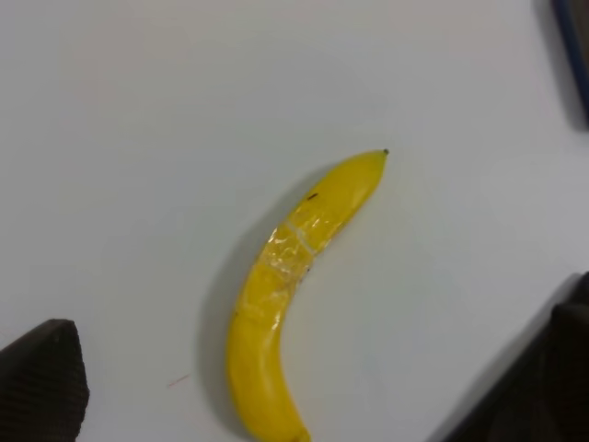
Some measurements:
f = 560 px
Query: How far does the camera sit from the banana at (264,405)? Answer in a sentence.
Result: Measured from the camera, the banana at (264,405) is 297 mm away.
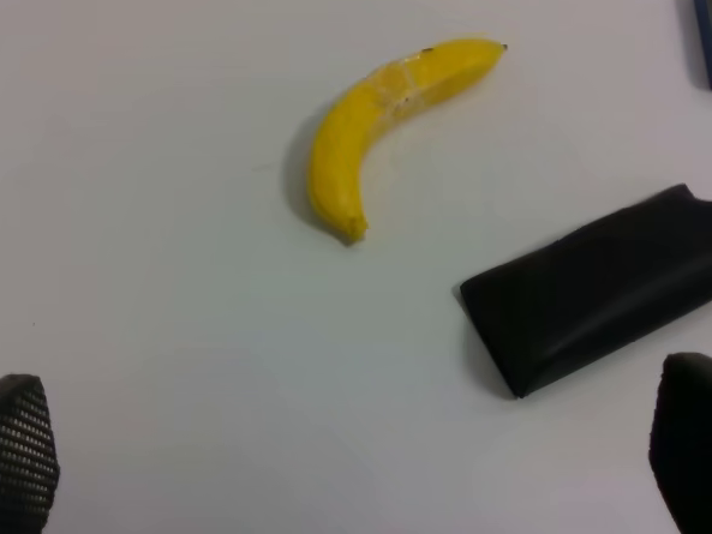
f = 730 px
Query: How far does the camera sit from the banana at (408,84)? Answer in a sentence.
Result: Measured from the camera, the banana at (408,84) is 453 mm away.
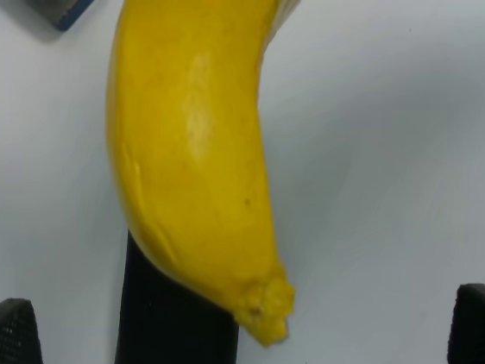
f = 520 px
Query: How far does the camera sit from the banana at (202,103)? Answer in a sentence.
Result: Measured from the camera, the banana at (202,103) is 126 mm away.
